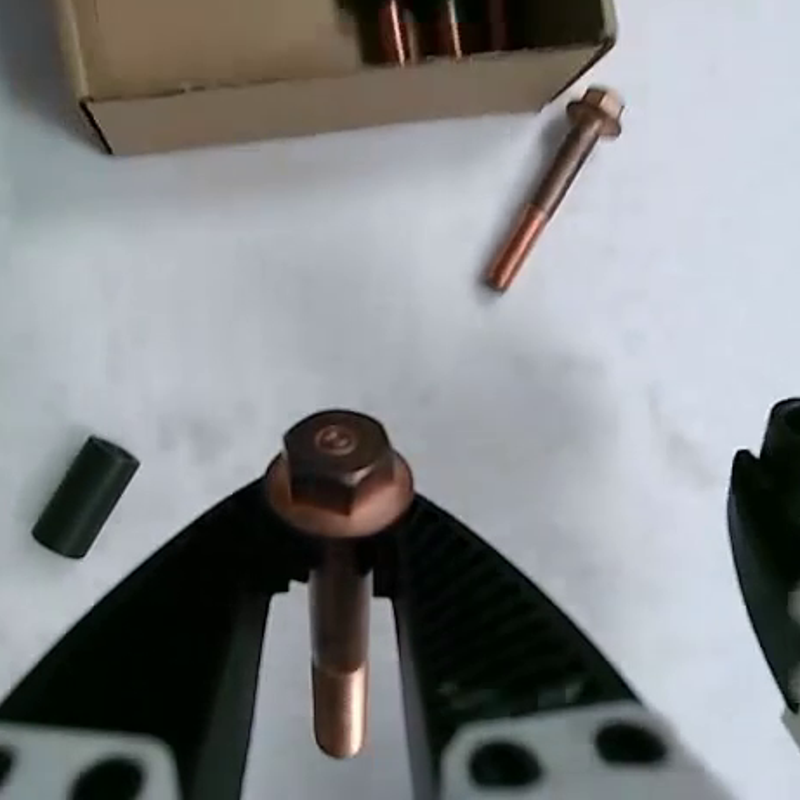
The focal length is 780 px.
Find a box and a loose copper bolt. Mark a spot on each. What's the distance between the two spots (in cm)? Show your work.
Box: pixel (339, 89), depth ≈ 22.1 cm
Loose copper bolt: pixel (554, 191), depth ≈ 26.5 cm
Difference in the image plane ≈ 7.3 cm
Depth difference = 26.5 − 22.1 = 4.4 cm
Total distance = √(difference in the image plane² + depth difference²) = √(7.3² + 4.4²) = 8.5 cm
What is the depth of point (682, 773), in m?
0.072
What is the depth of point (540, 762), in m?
0.074
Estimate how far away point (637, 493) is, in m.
0.280
